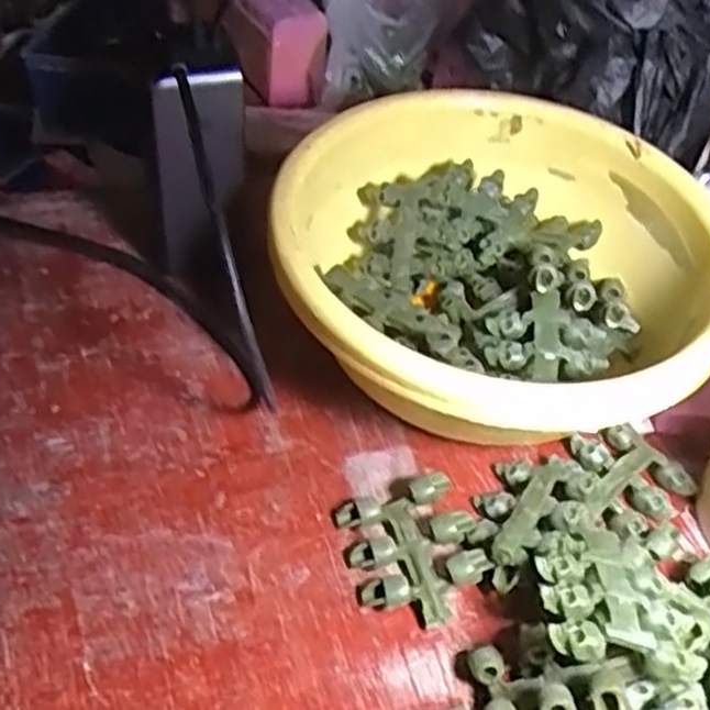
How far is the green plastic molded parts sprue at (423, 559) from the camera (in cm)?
36.0
